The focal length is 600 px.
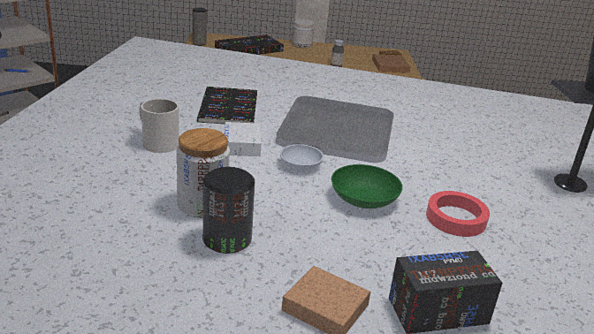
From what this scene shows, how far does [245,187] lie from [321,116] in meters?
0.52

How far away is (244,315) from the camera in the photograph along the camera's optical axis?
789 millimetres

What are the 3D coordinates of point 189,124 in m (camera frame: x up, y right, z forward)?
(0.089, -0.223, 1.257)

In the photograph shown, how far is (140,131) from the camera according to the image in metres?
1.21

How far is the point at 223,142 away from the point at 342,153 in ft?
1.05

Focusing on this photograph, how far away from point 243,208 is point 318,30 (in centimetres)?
184.4

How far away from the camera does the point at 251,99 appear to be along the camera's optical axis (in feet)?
4.48

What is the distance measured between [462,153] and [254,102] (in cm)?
46.8

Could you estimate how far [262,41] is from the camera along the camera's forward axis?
7.544 feet

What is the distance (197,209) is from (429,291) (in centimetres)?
39.1

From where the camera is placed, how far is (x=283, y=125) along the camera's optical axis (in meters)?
1.26

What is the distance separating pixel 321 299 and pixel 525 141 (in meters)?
0.74

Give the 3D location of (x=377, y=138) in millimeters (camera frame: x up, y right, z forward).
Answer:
(61, 170, 1264)

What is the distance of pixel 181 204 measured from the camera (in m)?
0.96

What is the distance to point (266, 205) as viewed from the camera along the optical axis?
1016 millimetres

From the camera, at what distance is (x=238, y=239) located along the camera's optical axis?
34.85 inches

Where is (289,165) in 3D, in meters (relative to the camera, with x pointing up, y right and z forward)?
(0.003, -0.014, 1.106)

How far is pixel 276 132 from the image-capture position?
125.7cm
